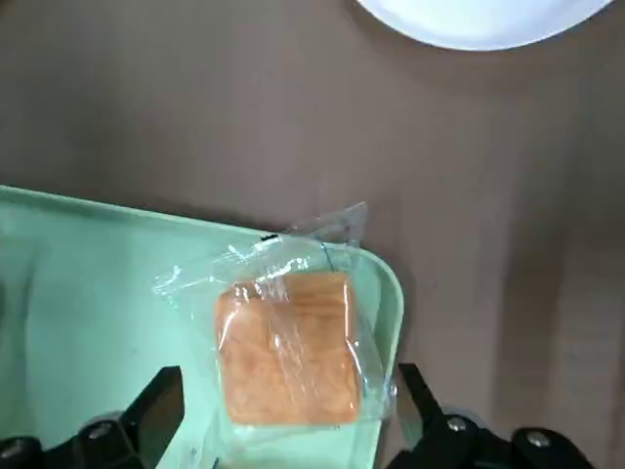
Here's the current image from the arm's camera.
1. Tell me whether the jaws would still fall short of the white plate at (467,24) once pushed 3 cm along their axis. Yes or no?
yes
2. Where is the white plate vertically relative to where my hand is pointing, in the wrist camera image? Give it in centimeters. Use signs: + is up.
+16.4
3. Determine the left-right offset of the white plate from the fingertips. Give it in centimeters. Count right as positive.
+9.2
